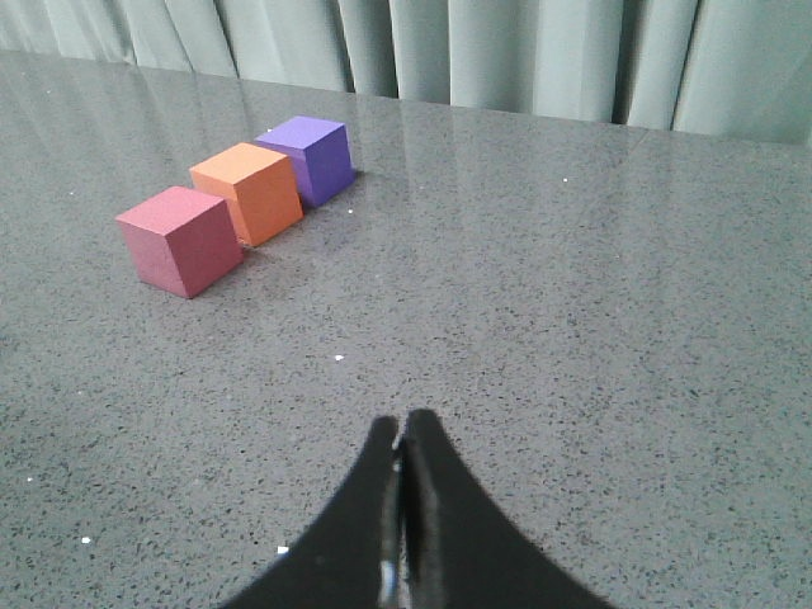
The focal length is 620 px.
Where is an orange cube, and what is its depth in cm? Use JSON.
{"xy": [251, 176], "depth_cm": 50.9}
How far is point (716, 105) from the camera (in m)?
0.606
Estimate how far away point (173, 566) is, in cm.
30.1
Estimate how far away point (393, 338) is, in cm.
41.9
